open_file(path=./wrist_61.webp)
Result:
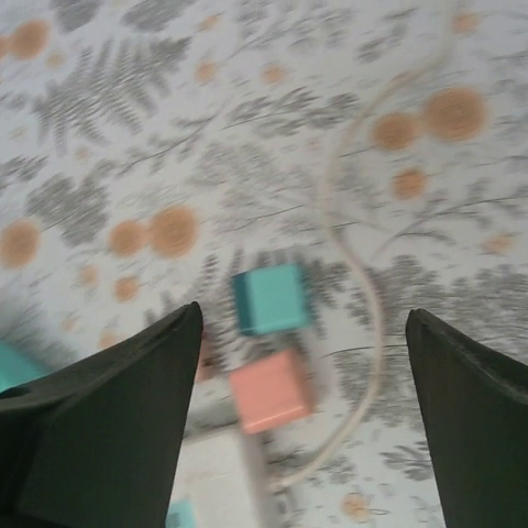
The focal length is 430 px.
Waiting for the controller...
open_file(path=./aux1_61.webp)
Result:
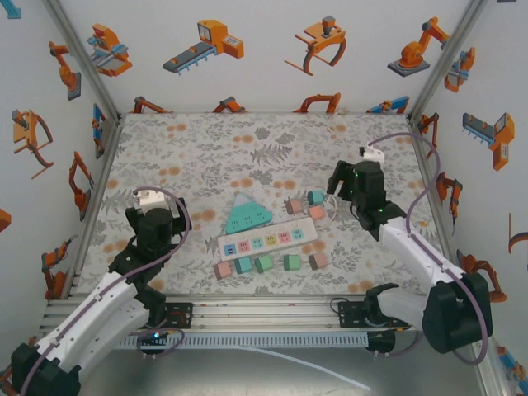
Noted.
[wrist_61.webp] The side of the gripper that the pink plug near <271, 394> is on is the left.
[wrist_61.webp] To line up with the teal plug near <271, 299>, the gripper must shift left.
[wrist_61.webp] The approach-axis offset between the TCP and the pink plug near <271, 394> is 1.0 inches.
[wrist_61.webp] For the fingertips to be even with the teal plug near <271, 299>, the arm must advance 2.9 inches.
